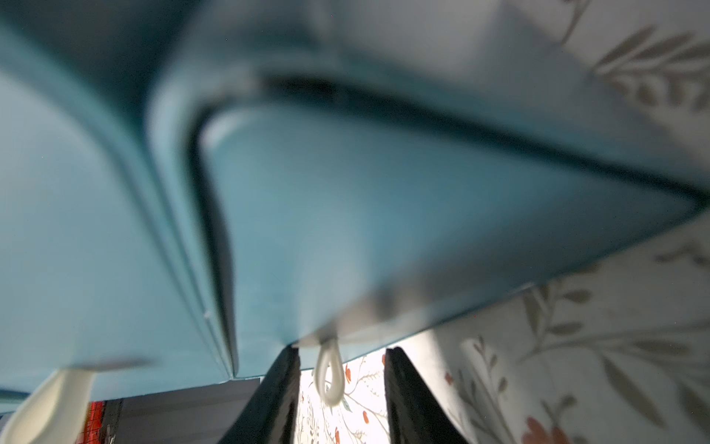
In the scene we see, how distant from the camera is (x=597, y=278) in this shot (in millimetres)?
53

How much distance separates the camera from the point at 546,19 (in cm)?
6.5

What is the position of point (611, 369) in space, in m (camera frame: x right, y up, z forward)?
(0.053, -0.028, 0.049)

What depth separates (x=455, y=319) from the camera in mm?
87

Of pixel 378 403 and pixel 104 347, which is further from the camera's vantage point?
pixel 378 403

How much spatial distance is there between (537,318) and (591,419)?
1.9cm

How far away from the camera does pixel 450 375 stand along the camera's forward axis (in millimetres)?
87

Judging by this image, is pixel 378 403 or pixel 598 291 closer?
pixel 598 291

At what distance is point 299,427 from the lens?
0.928 feet

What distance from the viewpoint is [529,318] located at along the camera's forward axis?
64 millimetres

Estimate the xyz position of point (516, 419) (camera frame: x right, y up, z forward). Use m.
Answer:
(0.045, -0.049, 0.065)

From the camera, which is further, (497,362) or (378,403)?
(378,403)

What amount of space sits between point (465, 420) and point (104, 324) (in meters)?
0.102

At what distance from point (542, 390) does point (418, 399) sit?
0.030 metres

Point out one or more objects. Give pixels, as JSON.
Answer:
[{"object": "bottom drawer", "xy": [384, 230]}]

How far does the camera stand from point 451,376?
0.287ft

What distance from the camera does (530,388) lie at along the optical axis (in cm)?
6.2

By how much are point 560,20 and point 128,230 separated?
0.102 meters
